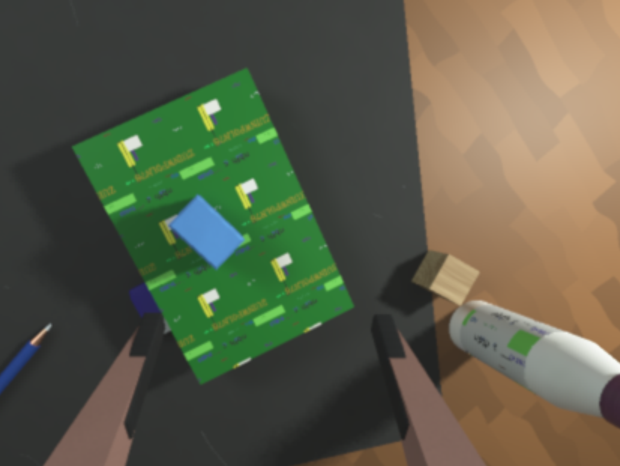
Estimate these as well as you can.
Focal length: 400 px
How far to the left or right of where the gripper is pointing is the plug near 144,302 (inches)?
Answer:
3.5in to the left
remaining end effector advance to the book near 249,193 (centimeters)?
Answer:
~14.3cm
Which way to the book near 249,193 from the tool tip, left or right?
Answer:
left
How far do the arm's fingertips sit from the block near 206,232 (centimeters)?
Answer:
~10.8cm
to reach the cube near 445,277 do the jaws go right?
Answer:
yes
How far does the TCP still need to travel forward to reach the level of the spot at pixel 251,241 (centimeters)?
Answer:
~12.9cm
